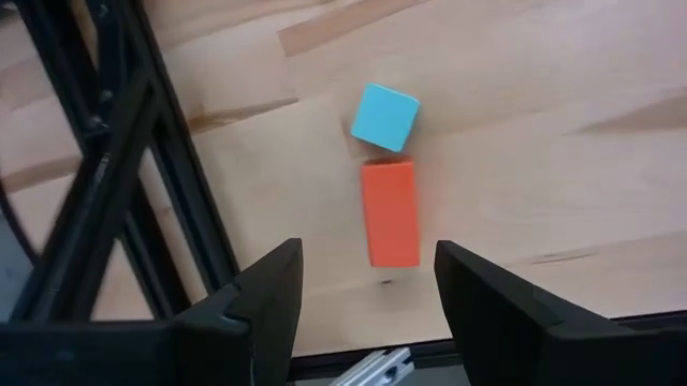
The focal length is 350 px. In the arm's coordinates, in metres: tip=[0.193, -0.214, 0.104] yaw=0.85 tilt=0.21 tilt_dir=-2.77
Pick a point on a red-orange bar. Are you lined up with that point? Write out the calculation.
Red-orange bar: at (391, 212)
Where the gripper would land: (394, 190)
Gap right in the picture ~ -0.002 m
Gap up in the picture ~ -0.013 m
Picture right, in the arm's axes = (cos(yaw), sin(yaw)) = (cos(0.85), sin(0.85)) = (0.660, 0.751)
Picture up, in the arm's axes = (-sin(yaw), cos(yaw)) = (-0.751, 0.660)
Move = gap right * picture right + gap up * picture up = -0.002 * (0.660, 0.751) + (-0.013) * (-0.751, 0.660) = (0.008, -0.010) m
New position = tip + move = (0.193, -0.214) + (0.008, -0.010) = (0.201, -0.224) m
Distance to move = sqrt(0.008**2 + (-0.010)**2) = 0.013 m
Lined up (within 0.02 m)? 0.013 < 0.02, so yes
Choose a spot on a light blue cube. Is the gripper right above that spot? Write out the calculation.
Light blue cube: at (383, 118)
Where the gripper would land: (394, 190)
Gap right in the picture ~ -0.007 m
Gap up in the picture ~ 0.039 m
Picture right, in the arm's axes = (cos(yaw), sin(yaw)) = (cos(0.85), sin(0.85)) = (0.660, 0.751)
Picture up, in the arm's axes = (-sin(yaw), cos(yaw)) = (-0.751, 0.660)
Move = gap right * picture right + gap up * picture up = -0.007 * (0.660, 0.751) + 0.039 * (-0.751, 0.660) = (-0.034, 0.020) m
New position = tip + move = (0.193, -0.214) + (-0.034, 0.020) = (0.159, -0.194) m
Distance to move = sqrt((-0.034)**2 + 0.020**2) = 0.039 m
Lined up (within 0.02 m)? 0.039 >= 0.02, so no
